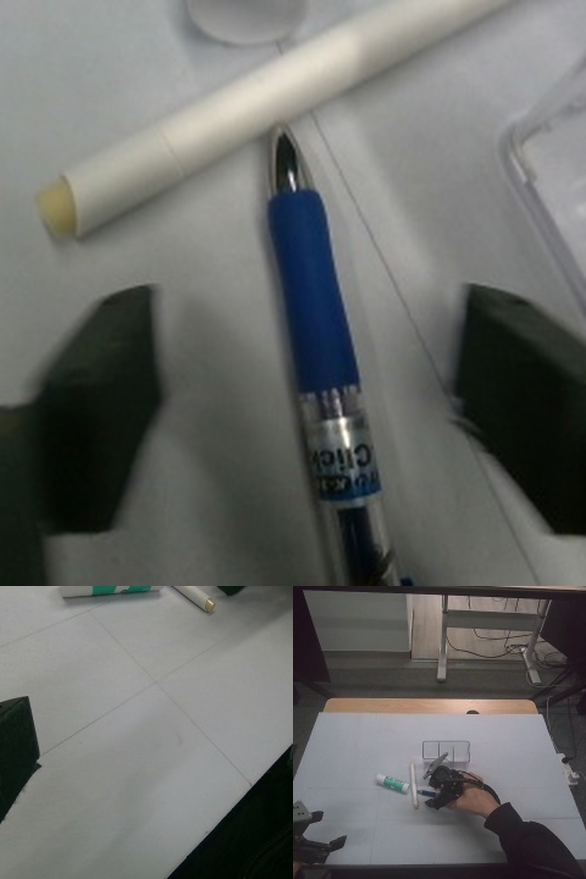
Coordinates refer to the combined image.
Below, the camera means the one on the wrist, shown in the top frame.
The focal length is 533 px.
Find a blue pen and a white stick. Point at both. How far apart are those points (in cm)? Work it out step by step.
Blue pen: pixel (318, 331), depth ~ 9.9 cm
White stick: pixel (269, 93), depth ~ 11.3 cm
Offset across the image ~ 5.0 cm
Depth offset = 11.3 - 9.9 = 1.4 cm
Total distance = sqrt(offset across the image**2 + depth offset**2) = sqrt(5.0**2 + 1.4**2) = 5.2 cm
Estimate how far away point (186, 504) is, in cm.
10.4
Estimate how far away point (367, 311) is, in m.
0.109
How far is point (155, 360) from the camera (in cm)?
8.5
